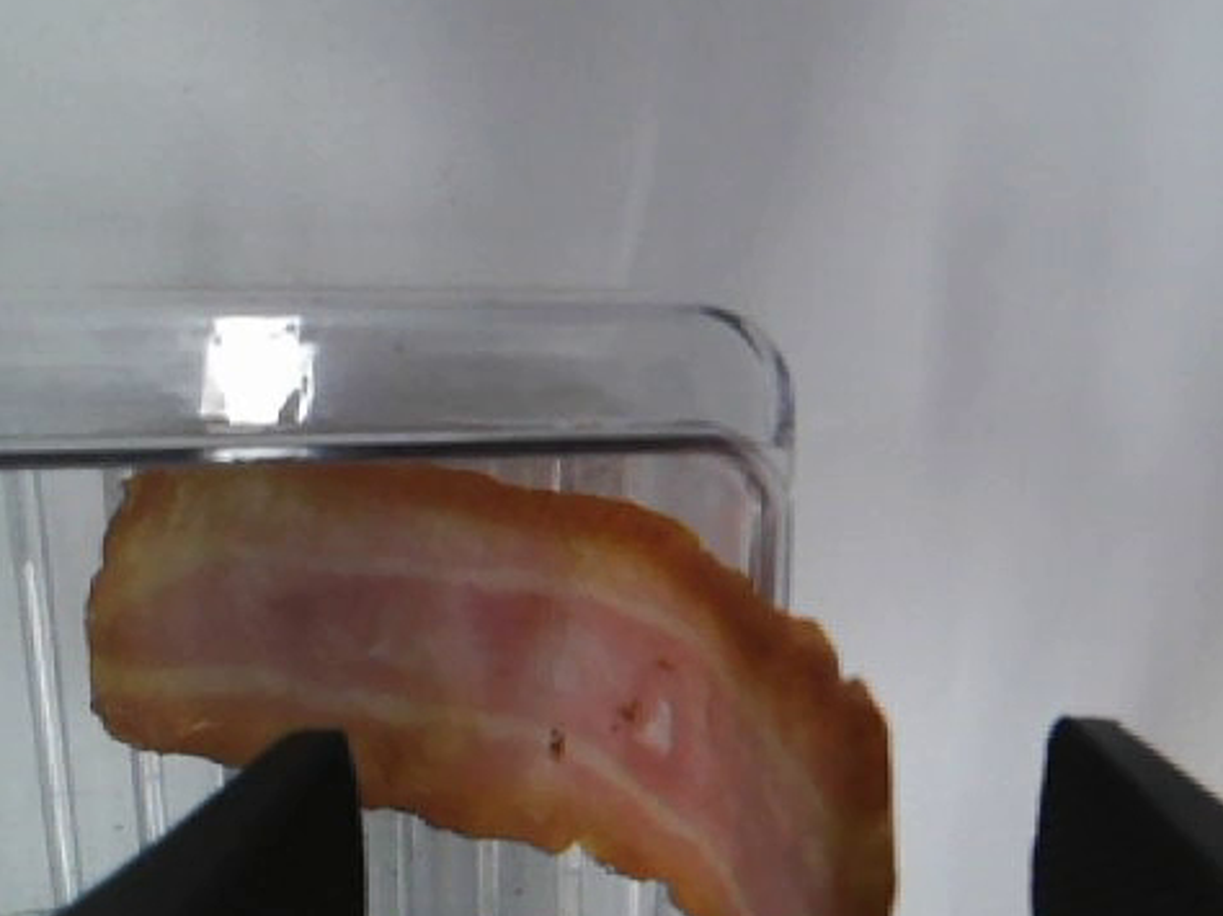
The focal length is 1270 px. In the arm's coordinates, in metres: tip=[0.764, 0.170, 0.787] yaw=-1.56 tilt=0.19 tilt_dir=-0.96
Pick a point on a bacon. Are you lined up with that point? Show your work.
Bacon: pixel (540, 672)
Where the gripper would land: (658, 710)
Offset right in the picture ≈ -0.012 m
Offset up in the picture ≈ -0.002 m
Picture right, in the arm's axes = (cos(yaw), sin(yaw)) = (cos(-1.56), sin(-1.56)) = (0.011, -1.000)
Picture up, in the arm's axes = (-sin(yaw), cos(yaw)) = (1.000, 0.011)
Move = offset right · picture right + offset up · picture up = -0.012 · (0.011, -1.000) + (-0.002) · (1.000, 0.011) = (-0.002, 0.012) m
Target = tip + move = (0.764, 0.170) + (-0.002, 0.012) = (0.762, 0.182) m
Length of the move = √((-0.002)² + 0.012²) = 0.012 m
Lined up (within 0.02 m)? 0.012 < 0.02, so yes
